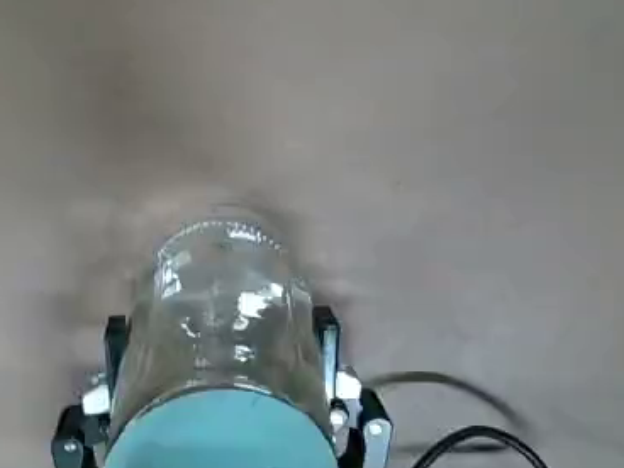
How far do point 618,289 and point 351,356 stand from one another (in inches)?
5.76

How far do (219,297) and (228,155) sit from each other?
11.7 centimetres

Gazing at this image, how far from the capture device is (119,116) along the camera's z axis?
0.294 metres

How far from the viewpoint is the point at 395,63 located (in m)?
0.304

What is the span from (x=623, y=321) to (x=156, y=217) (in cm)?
25.6

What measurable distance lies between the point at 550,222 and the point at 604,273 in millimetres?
45

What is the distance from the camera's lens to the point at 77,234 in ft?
1.014

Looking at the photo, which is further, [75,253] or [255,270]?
[75,253]

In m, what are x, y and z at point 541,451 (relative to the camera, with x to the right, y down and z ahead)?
(0.135, 0.129, 0.390)

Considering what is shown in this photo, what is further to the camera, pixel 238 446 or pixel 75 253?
pixel 75 253

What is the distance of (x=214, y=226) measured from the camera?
271 millimetres

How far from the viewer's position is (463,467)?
0.387 metres

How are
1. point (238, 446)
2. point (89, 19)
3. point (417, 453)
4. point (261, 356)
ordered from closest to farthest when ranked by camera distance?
point (238, 446) → point (261, 356) → point (89, 19) → point (417, 453)

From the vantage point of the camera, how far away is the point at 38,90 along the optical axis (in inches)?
11.23

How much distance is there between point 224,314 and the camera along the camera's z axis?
0.639 feet

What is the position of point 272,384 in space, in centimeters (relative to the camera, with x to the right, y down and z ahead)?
(-1.0, 3.8, 16.3)

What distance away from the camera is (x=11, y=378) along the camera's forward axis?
328 mm

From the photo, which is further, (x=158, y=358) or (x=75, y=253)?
(x=75, y=253)

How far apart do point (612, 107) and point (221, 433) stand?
0.876 feet

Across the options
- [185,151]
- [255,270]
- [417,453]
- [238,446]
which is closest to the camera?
[238,446]

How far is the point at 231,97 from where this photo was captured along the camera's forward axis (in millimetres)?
298

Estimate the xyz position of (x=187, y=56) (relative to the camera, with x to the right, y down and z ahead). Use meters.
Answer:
(-0.055, -0.078, 0.290)

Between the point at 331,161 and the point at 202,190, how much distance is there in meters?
0.063
